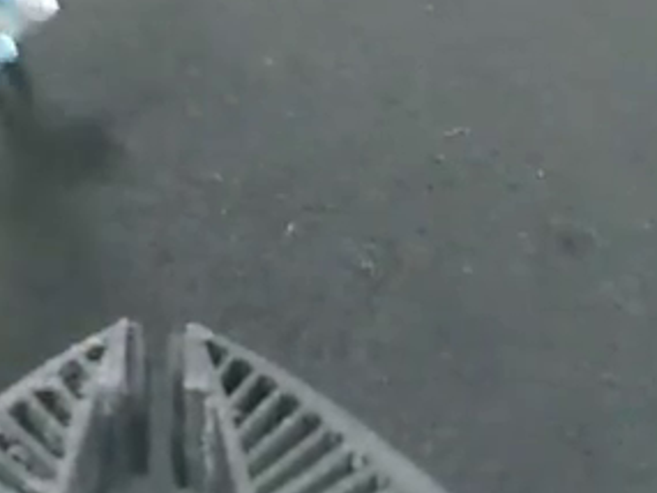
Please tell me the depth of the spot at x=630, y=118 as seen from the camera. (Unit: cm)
28.2 cm

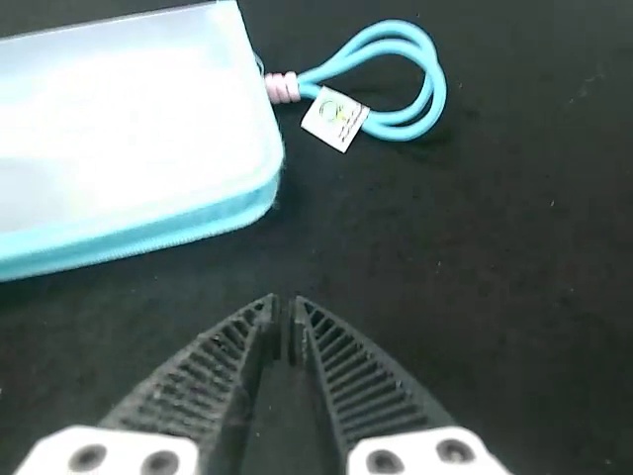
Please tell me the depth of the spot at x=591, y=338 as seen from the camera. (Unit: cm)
19.0 cm

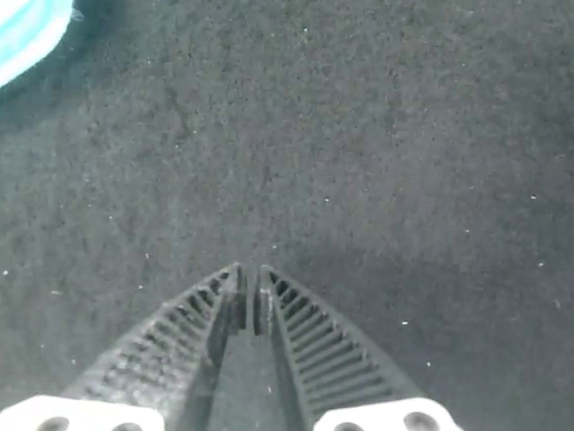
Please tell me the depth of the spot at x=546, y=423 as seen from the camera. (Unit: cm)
14.1 cm

